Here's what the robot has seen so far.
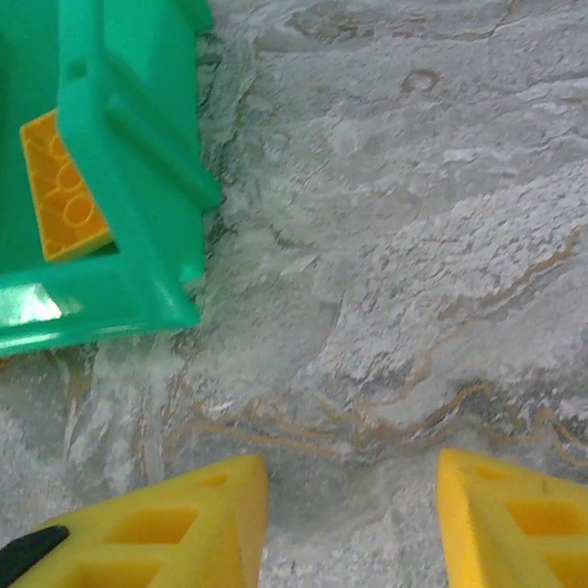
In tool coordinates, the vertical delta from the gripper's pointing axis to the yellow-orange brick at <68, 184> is 32 millimetres up.
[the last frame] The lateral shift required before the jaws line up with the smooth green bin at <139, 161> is 62 millimetres left.
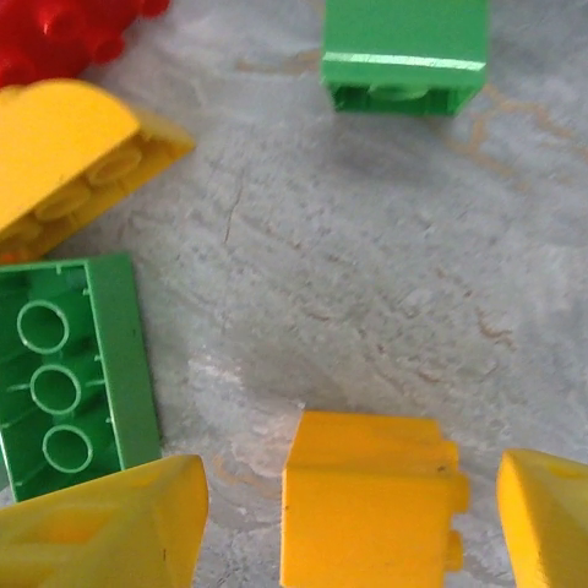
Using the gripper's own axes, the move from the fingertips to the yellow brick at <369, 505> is 4 millimetres right, 17 millimetres down and 7 millimetres forward.
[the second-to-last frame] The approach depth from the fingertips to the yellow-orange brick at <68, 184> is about 116 millimetres.
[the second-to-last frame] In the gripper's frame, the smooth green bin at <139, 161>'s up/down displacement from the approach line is 48 millimetres up.
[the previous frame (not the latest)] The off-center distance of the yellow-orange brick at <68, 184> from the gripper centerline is 109 millimetres left.
